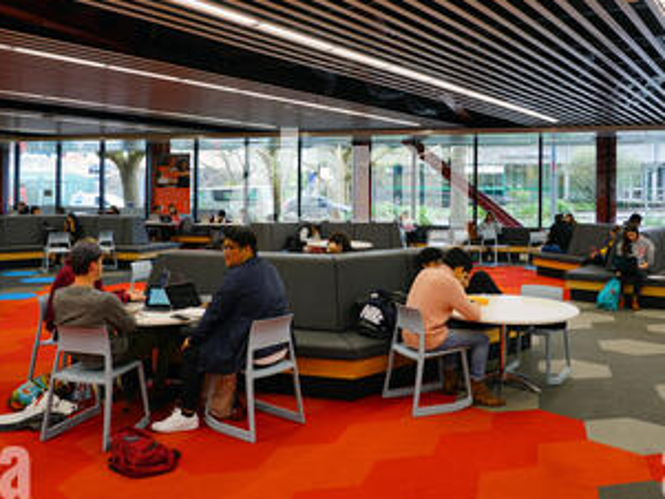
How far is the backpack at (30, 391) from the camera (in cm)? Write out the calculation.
Opposite edges: (9, 408), (46, 376)
Actual span: about 36.9 cm
Span in pixels = sqrt((46 - 9)^2 + (408 - 376)^2) = 49 px
Focal length: about 620 px
Depth = focal length * actual span / span in pixels = 620 * 36.9 / 49 = 466.9 cm
